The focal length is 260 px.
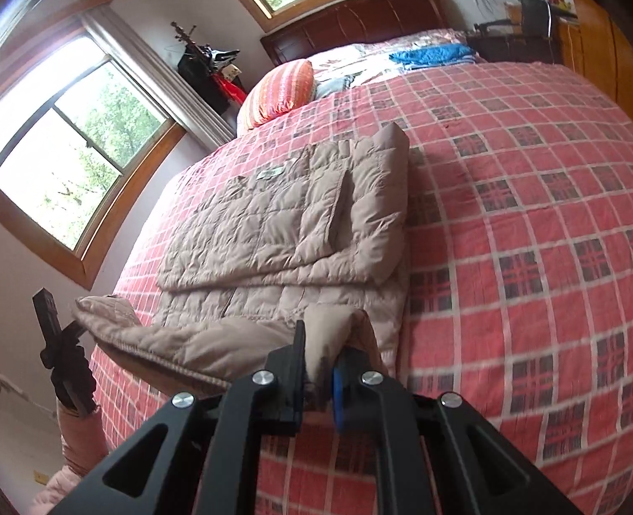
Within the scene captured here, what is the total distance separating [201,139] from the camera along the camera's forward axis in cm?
187.2

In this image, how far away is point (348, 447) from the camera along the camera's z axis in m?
0.189

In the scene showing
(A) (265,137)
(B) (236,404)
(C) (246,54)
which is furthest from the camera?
(C) (246,54)

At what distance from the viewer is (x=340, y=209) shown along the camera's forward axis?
0.966ft

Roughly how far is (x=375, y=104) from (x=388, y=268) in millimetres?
388

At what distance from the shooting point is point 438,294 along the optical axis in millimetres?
229

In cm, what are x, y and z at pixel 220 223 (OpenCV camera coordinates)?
(-16.1, -5.8, 41.3)

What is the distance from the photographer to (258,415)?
6.2 cm

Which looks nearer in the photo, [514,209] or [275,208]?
[514,209]

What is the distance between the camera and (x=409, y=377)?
0.670 feet

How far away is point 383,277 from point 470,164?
0.200 m

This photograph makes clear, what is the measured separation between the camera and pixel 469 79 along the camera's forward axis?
1.206 ft

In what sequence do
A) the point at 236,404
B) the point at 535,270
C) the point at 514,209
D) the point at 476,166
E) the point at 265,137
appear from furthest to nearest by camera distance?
the point at 265,137 > the point at 476,166 > the point at 514,209 > the point at 535,270 > the point at 236,404

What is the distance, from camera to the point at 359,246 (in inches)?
10.25

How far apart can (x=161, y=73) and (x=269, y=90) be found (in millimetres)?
1100

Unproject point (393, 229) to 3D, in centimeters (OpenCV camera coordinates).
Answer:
(7.6, -2.8, 24.6)

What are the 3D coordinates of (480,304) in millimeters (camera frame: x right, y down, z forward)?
(153, 43, 204)

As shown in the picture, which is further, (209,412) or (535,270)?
(535,270)

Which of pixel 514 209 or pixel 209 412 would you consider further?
pixel 514 209

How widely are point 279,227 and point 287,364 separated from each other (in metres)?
0.264

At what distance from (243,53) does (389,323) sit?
10.024 ft

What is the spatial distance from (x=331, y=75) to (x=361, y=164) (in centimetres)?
190.2

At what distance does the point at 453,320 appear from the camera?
0.689ft
